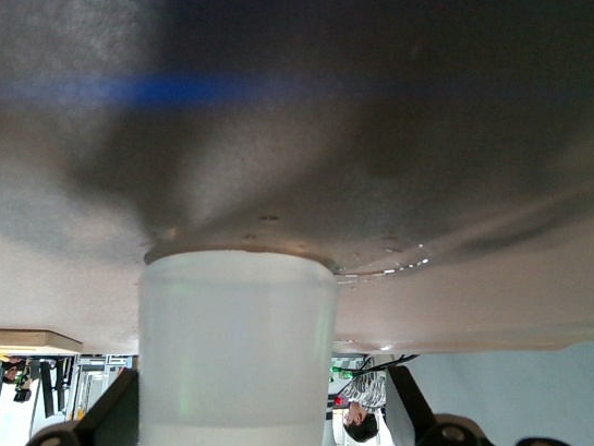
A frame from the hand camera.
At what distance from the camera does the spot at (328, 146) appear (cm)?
I'd say 6.7 centimetres.
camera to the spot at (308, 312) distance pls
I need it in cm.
It's 12.8 centimetres away.
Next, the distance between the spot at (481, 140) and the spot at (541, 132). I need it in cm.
roughly 0.8 centimetres
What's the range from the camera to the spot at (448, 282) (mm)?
178 millimetres, roughly.
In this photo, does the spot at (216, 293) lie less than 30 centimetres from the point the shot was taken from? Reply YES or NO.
YES
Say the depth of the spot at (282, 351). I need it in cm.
Roughly 12.1 centimetres.
